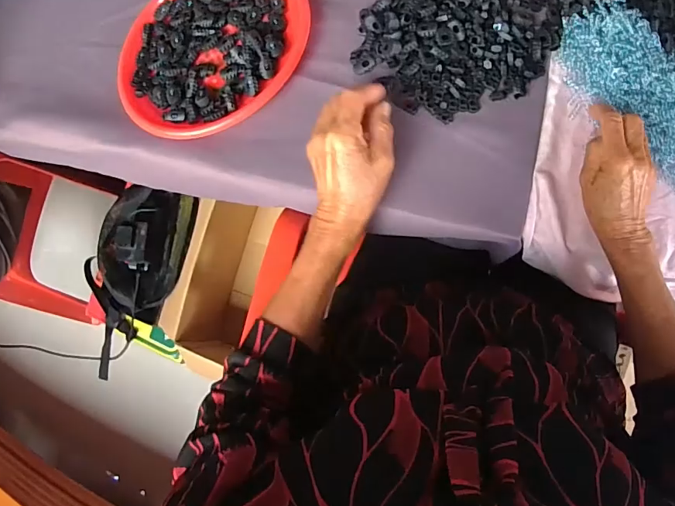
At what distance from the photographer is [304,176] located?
0.457m

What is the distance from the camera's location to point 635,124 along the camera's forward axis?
35.5 centimetres

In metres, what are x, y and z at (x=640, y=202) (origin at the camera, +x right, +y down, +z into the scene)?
(0.263, -0.044, 0.354)

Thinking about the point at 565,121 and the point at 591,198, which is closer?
the point at 591,198

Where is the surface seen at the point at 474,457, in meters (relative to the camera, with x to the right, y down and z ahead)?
(0.071, 0.110, 0.231)

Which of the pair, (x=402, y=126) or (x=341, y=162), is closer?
(x=341, y=162)

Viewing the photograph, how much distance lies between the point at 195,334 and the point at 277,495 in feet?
2.405

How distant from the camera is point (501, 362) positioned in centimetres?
33.5

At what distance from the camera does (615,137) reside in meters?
0.348

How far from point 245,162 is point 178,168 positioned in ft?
0.251

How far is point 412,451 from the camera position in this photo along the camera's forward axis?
0.257m

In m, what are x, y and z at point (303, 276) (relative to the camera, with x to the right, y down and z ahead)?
(-0.028, 0.019, 0.398)

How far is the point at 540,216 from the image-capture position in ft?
1.350

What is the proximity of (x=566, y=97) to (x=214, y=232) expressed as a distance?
2.188 ft

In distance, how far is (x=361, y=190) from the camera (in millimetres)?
385

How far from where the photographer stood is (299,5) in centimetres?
45.3

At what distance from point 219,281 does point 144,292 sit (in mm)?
167

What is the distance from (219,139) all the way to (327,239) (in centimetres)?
16.4

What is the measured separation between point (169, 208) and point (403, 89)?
2.245 ft

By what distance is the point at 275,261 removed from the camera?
1.544 feet
